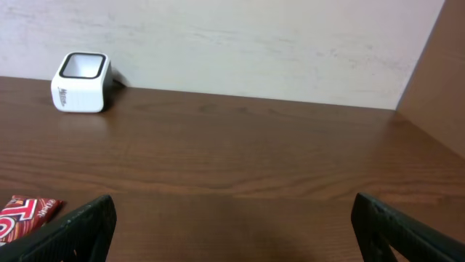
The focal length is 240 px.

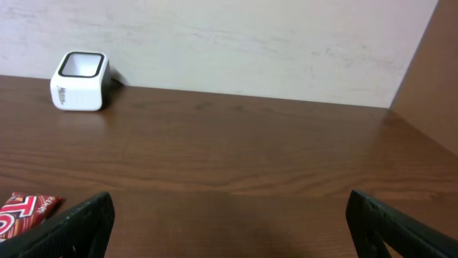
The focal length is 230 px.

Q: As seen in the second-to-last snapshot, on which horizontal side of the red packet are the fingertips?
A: right
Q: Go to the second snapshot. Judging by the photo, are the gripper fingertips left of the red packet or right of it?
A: right
